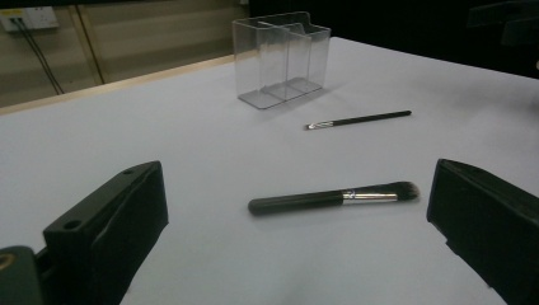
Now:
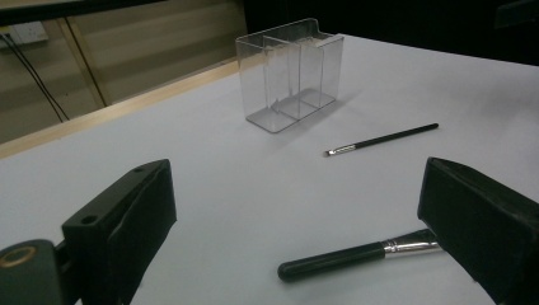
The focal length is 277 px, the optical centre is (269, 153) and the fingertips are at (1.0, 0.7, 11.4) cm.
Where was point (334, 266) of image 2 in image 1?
[296, 205]
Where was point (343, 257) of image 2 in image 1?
[305, 199]
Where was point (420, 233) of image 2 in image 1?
[377, 187]
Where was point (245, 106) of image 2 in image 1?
[238, 86]
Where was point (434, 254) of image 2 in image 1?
[387, 204]
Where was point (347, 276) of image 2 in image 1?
[308, 215]
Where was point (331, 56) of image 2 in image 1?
[319, 47]
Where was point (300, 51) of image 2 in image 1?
[292, 40]
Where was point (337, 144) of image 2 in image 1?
[317, 121]
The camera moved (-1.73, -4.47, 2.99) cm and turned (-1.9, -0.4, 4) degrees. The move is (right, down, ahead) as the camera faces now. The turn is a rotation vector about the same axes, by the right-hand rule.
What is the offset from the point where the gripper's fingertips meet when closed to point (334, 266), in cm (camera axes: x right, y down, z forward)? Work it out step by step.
Same point in image 1: (296, 205)
Lens distortion: small
With the camera's turn undone = (296, 205) rotated by (1.9, 0.4, -4) degrees = (301, 194)
Parallax in y = 194 − 266 = -72 px
Pixels from centre = 194 − 153 = 41 px
Depth = (focal length × move down − pixels from centre × move ahead) ÷ parallax = (277 × (-4.47) − 41 × 2.99) ÷ (-72) = (-1238.19 − 122.59) ÷ (-72) = -1360.78 ÷ (-72) = 18.9 cm
Right of the camera = (x − centre x) × depth ÷ focal length = (334 − 269) × 18.9 ÷ 277 = 4.4 cm
Down from the camera = (y − centre y) × depth ÷ focal length = (266 − 153) × 18.9 ÷ 277 = 7.7 cm
From the fingertips = (right, down, depth) − fingertips = (4.4, 7.7, 18.9) − (1.0, 0.7, 11.4) = (3.4, 7.0, 7.5) cm
Is that point where the fingertips would close? no
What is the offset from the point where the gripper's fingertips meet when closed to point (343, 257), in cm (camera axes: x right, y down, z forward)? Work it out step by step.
Same point in image 1: (305, 199)
Lens distortion: small
With the camera's turn undone = (305, 199) rotated by (1.9, 0.4, -4) degrees = (310, 187)
Parallax in y = 187 − 257 = -70 px
Pixels from centre = 187 − 153 = 34 px
Depth = (focal length × move down − pixels from centre × move ahead) ÷ parallax = (277 × (-4.47) − 34 × 2.99) ÷ (-70) = (-1238.19 − 101.66) ÷ (-70) = -1339.85 ÷ (-70) = 19.1 cm
Right of the camera = (x − centre x) × depth ÷ focal length = (343 − 269) × 19.1 ÷ 277 = 5.1 cm
Down from the camera = (y − centre y) × depth ÷ focal length = (257 − 153) × 19.1 ÷ 277 = 7.2 cm
From the fingertips = (right, down, depth) − fingertips = (5.1, 7.2, 19.1) − (1.0, 0.7, 11.4) = (4.1, 6.5, 7.7) cm
Is that point where the fingertips would close? no
